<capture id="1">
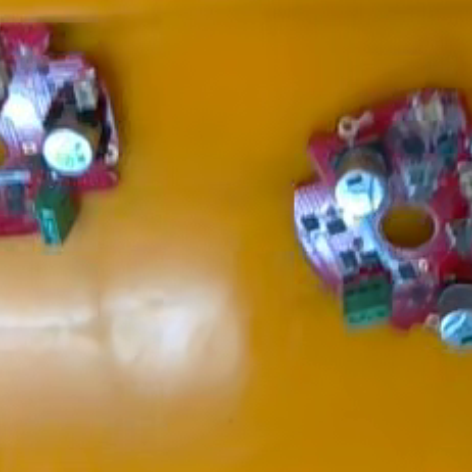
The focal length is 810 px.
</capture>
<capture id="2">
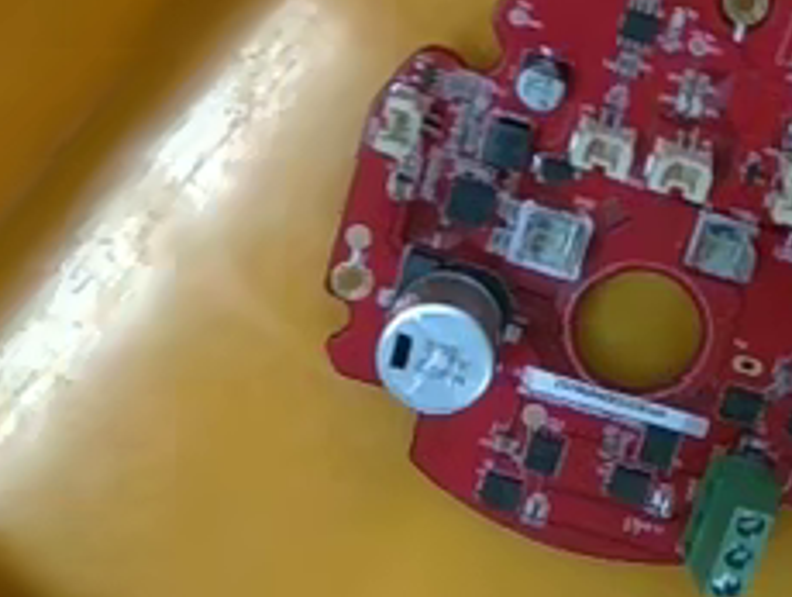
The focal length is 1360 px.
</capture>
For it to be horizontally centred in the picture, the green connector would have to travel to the left.
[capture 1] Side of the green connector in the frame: left.
